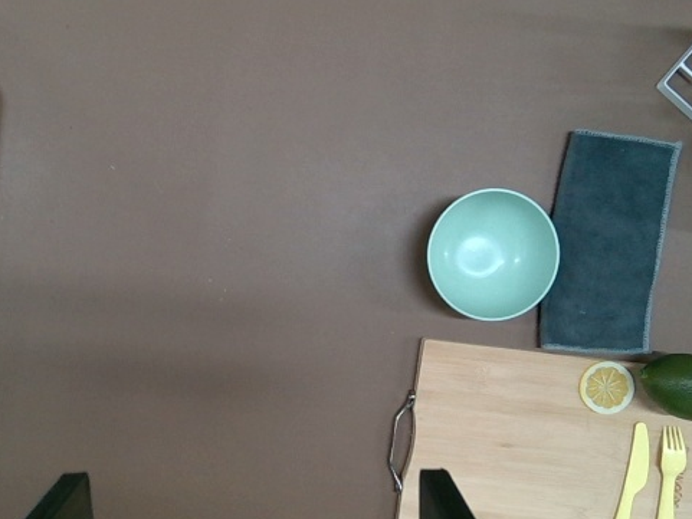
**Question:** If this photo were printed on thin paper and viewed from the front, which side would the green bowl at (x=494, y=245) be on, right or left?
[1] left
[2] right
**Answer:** [2] right

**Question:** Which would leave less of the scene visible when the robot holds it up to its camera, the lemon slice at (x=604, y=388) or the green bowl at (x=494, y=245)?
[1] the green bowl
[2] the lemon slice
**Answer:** [1] the green bowl

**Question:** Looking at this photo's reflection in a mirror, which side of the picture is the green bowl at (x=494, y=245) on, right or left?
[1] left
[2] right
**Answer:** [1] left

